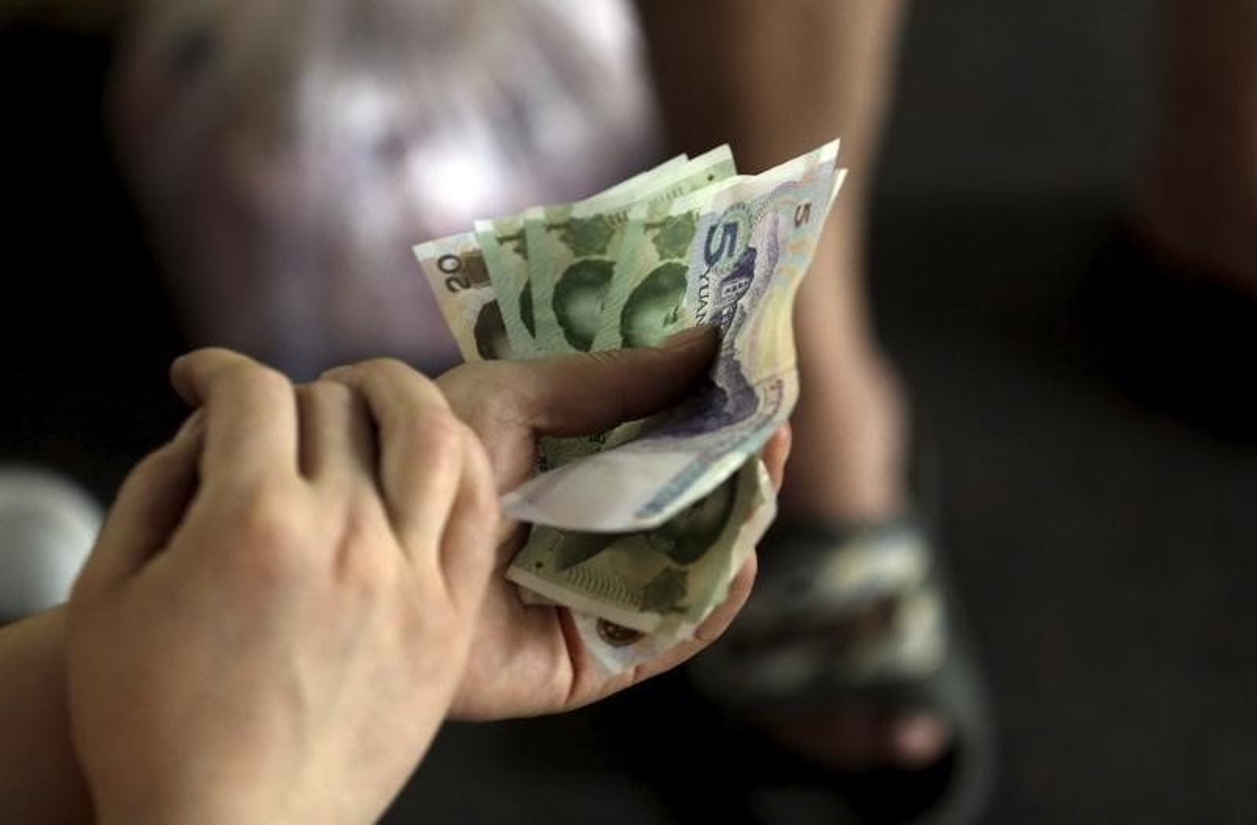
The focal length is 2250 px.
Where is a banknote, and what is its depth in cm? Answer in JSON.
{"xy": [745, 365], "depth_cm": 52.4}
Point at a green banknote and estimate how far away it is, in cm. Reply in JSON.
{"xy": [684, 459], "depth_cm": 50.3}
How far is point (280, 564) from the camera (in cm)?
45.2
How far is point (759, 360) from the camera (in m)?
0.522
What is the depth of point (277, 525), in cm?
45.3
